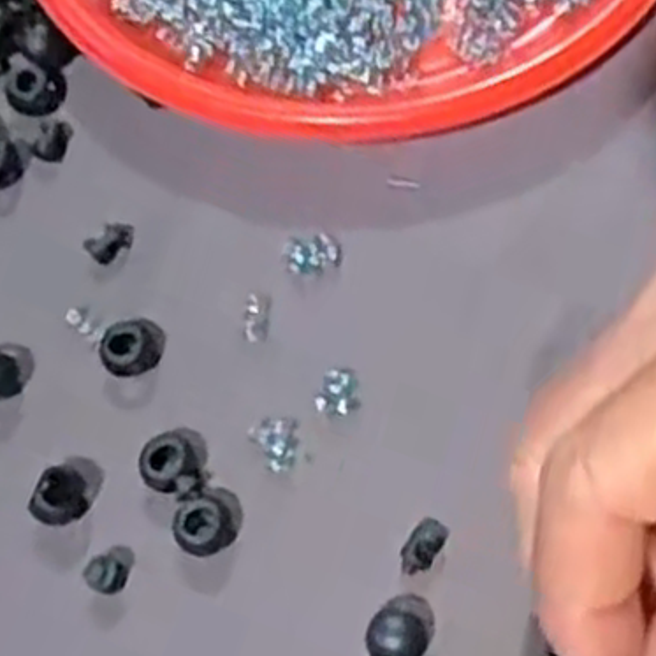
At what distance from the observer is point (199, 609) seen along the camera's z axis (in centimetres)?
35.6

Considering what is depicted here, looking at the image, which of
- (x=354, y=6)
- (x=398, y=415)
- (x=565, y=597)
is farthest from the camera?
(x=354, y=6)

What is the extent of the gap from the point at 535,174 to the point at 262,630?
0.501ft

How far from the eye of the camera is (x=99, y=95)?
0.41 meters

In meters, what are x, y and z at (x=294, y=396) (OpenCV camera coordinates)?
(-0.009, 0.019, 0.367)

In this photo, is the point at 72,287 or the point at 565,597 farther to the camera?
the point at 72,287

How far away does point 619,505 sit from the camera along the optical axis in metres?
0.20

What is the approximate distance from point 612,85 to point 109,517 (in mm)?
196

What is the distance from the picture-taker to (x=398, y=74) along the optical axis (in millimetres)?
392

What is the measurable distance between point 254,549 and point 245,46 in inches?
6.13

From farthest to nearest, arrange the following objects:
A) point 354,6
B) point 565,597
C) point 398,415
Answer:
point 354,6 → point 398,415 → point 565,597

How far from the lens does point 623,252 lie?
14.71 inches

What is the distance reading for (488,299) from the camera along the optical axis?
0.37 metres

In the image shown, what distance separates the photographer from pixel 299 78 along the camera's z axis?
394 millimetres

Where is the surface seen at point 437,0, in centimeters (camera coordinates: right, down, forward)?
(3.5, -10.6, 40.2)

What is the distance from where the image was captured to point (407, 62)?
39.3cm

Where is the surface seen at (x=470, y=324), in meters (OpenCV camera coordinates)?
(0.042, -0.001, 0.371)

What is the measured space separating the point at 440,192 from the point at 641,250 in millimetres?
63

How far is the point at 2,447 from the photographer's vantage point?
1.231ft

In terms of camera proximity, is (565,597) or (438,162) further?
(438,162)

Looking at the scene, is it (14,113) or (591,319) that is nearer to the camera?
(591,319)

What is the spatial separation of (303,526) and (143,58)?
0.15 metres

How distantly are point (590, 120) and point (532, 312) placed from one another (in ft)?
0.21
